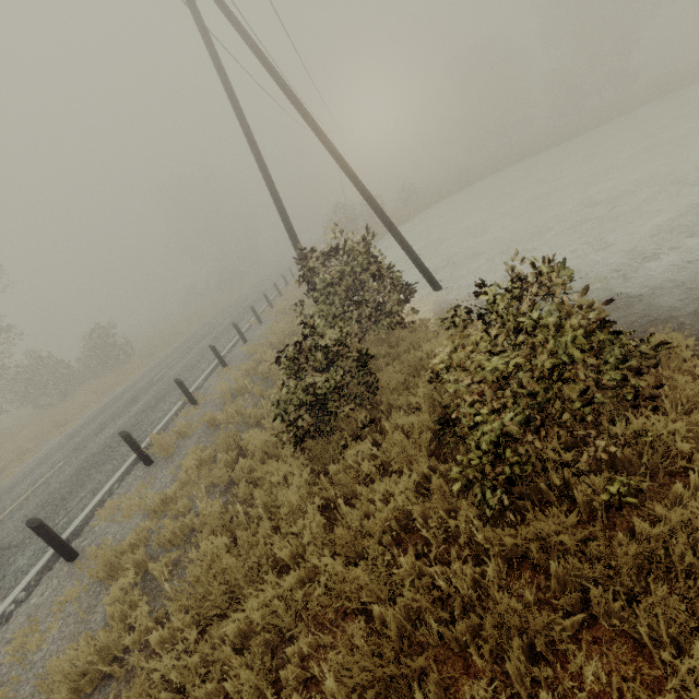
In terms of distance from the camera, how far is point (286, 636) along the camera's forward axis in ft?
12.1

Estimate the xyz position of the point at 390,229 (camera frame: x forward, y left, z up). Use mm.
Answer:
(10508, -1231, 3596)

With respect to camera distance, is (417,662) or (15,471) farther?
(15,471)

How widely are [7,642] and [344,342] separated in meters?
6.67

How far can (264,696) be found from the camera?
127 inches

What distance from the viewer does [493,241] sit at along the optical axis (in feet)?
45.9

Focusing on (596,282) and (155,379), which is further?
(155,379)

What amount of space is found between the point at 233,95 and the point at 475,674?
12.3 m

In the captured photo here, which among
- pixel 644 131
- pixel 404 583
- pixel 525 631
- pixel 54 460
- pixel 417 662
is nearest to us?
pixel 417 662

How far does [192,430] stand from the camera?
30.1ft

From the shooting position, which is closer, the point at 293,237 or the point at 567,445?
the point at 567,445

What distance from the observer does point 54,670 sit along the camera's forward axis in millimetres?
4312

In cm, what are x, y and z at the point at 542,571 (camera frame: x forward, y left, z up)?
(291, -161, -185)

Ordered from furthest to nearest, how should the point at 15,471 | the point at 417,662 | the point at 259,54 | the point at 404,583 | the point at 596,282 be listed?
the point at 15,471 > the point at 259,54 > the point at 596,282 > the point at 404,583 > the point at 417,662

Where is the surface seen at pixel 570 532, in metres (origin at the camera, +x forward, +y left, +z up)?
(2.96, -1.87, -1.55)

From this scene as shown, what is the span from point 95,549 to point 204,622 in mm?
3489

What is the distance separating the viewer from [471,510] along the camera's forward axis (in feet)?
11.1

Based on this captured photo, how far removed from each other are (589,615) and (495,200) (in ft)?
77.7

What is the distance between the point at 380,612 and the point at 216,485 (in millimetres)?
4313
